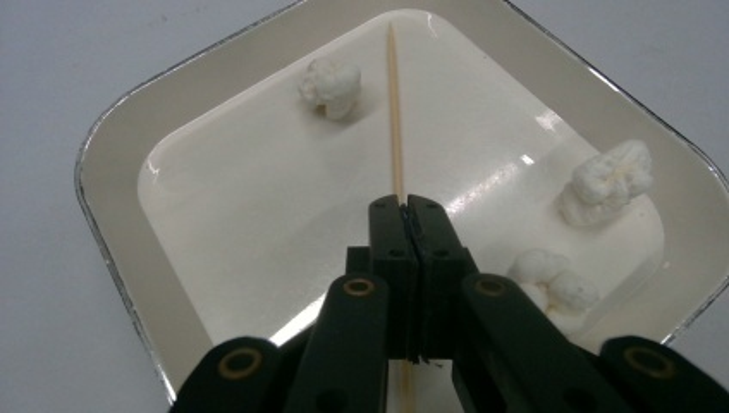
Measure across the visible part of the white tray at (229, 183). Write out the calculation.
Actual span ≈ 17.4 cm
Edge pixels: (88, 214), (694, 148)
Span in pixels = √((694 - 88)² + (214 - 148)²) = 610 px
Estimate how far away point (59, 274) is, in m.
0.118
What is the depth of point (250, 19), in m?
0.158
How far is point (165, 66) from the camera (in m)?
0.150
